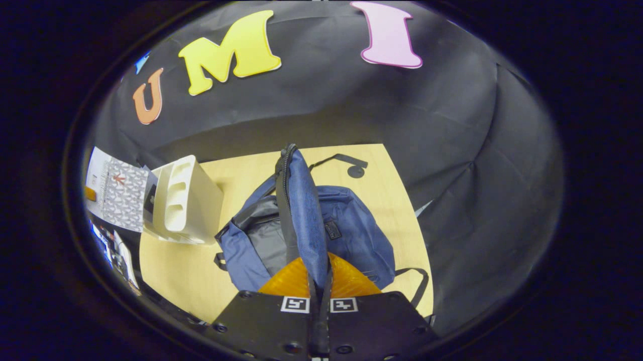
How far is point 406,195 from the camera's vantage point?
0.46 metres

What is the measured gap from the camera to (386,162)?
1.787 feet

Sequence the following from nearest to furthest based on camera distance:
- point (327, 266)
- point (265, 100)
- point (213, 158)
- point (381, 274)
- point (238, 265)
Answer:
1. point (327, 266)
2. point (381, 274)
3. point (238, 265)
4. point (265, 100)
5. point (213, 158)

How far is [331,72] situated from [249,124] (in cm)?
31.4

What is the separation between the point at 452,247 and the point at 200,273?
1128 mm

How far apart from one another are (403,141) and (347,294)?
0.62m

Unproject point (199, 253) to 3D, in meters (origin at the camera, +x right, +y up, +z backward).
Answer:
(-0.382, -0.212, -0.398)

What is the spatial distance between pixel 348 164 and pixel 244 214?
1.238 feet

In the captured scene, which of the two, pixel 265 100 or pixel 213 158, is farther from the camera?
pixel 213 158

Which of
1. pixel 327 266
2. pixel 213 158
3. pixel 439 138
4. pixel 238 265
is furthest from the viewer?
pixel 213 158

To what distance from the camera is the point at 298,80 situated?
344 millimetres

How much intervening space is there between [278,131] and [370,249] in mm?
483

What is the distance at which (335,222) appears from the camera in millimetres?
373

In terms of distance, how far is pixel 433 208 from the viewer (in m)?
0.78

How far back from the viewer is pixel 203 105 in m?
0.38

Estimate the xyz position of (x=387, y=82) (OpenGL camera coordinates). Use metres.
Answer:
(0.195, 0.360, -0.330)

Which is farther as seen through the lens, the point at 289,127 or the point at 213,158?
the point at 213,158

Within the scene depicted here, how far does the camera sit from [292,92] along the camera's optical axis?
14.84 inches

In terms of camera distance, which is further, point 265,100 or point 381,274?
point 265,100

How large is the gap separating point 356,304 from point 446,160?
71.8 cm

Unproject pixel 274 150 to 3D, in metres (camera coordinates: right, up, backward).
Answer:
(-0.167, 0.203, -0.606)

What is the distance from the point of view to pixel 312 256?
11.0 centimetres

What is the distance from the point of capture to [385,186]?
486 millimetres
